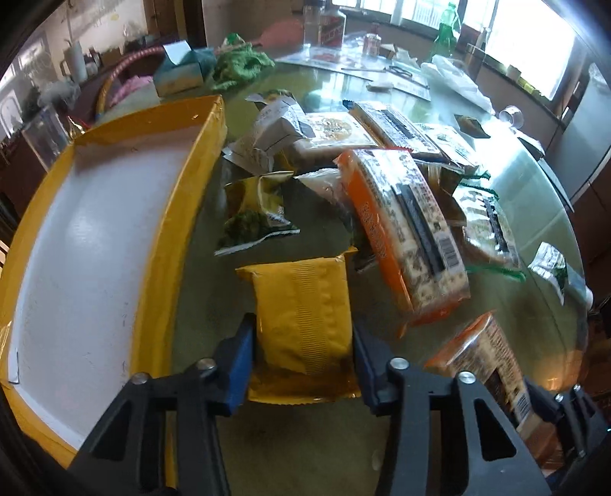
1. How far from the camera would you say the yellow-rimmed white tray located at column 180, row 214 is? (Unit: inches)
4.9 in.
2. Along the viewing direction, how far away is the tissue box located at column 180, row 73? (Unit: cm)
24.9 cm.
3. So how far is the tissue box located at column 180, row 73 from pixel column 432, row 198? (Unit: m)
0.397 m.
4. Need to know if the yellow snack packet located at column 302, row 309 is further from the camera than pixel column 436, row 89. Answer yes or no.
No.
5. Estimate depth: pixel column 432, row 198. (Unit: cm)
13.5 cm.
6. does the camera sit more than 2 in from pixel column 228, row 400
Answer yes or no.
Yes.
